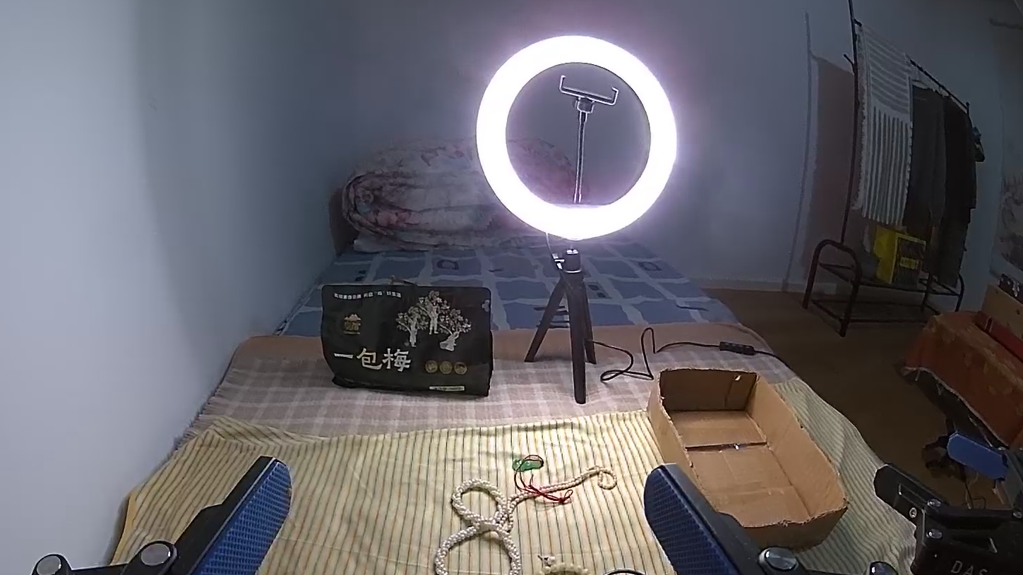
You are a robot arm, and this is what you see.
I'd like to know the distance between the black printed bag seen at (x=385, y=336) and the cardboard box seen at (x=742, y=444).
Options: 134 millimetres | 255 millimetres | 925 millimetres | 486 millimetres
486 millimetres
Depth estimate for the black printed bag, please.
Options: 575 millimetres | 369 millimetres
575 millimetres
What's the distance from my viewpoint to the tripod seen at (x=569, y=288)?
Options: 178 millimetres | 317 millimetres | 100 millimetres | 563 millimetres
563 millimetres
Any idea how wide the black printed bag is?
Options: 293 millimetres | 142 millimetres | 606 millimetres | 1252 millimetres
142 millimetres
How long is it, the black printed bag?
Options: 236 millimetres | 591 millimetres | 373 millimetres
236 millimetres
